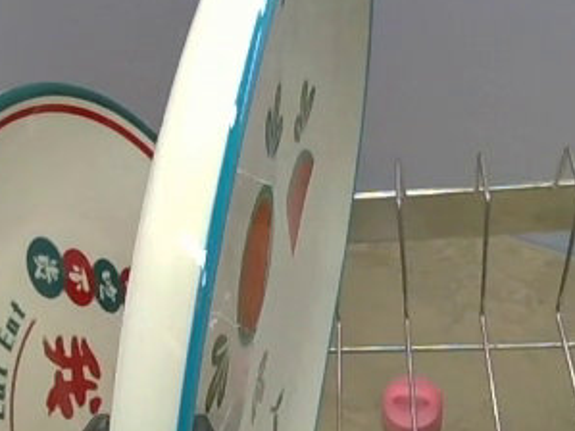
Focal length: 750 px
camera to the surface at column 287, row 372 longer than camera to the surface at column 224, row 212? Answer yes or no. -> yes
the camera and the surface at column 31, row 295 less than 14 cm apart? Answer yes or no. -> no
Tell which is farther away: the surface at column 424, row 197 or the surface at column 420, row 383. Reply in plain English. -> The surface at column 420, row 383 is farther.
what is distance of the surface at column 231, row 354 to the camera
Report lengths in cm. Reply in plain English. -> Maybe 18.3 cm.
For this image, determine the depth of the surface at column 291, row 428. Report lengths in cm. Reply in plain English. -> About 24.8 cm from the camera.
Please determine how far apart the surface at column 287, row 372 and the surface at column 424, row 197 are. Report lengths in cm. Reply in plain English. -> About 11.2 cm, straight-line.
